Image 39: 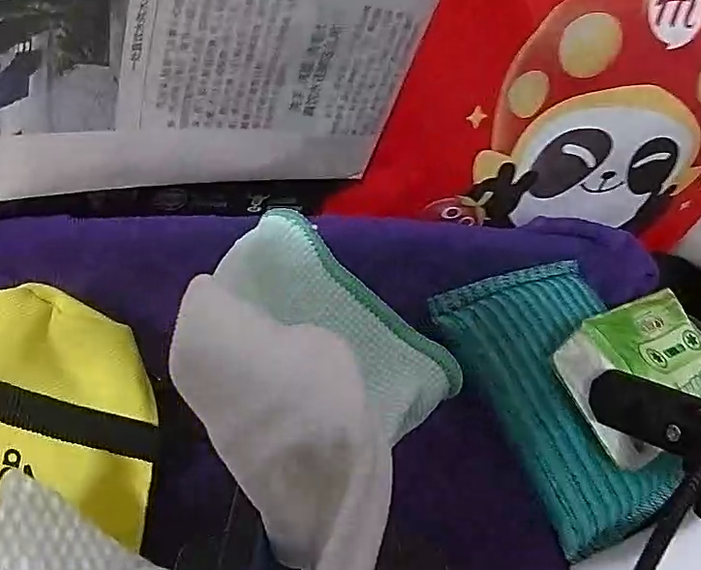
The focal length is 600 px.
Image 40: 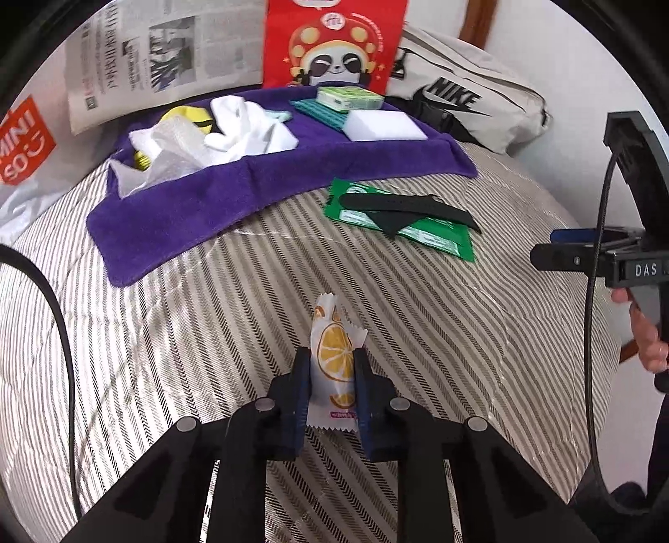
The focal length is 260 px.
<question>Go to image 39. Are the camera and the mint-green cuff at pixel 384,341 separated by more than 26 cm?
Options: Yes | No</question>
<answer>No</answer>
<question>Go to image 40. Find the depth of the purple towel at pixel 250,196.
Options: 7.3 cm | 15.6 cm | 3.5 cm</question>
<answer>15.6 cm</answer>
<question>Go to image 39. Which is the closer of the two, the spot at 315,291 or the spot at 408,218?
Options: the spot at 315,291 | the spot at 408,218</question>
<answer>the spot at 315,291</answer>
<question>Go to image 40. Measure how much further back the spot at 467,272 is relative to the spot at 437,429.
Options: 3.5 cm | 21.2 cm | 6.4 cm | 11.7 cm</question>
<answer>11.7 cm</answer>
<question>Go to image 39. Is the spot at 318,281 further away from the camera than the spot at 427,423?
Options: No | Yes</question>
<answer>No</answer>
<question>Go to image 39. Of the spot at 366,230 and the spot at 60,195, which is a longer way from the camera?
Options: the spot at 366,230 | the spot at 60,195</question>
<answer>the spot at 366,230</answer>
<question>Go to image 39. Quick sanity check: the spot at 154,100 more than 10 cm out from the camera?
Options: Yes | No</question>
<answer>Yes</answer>
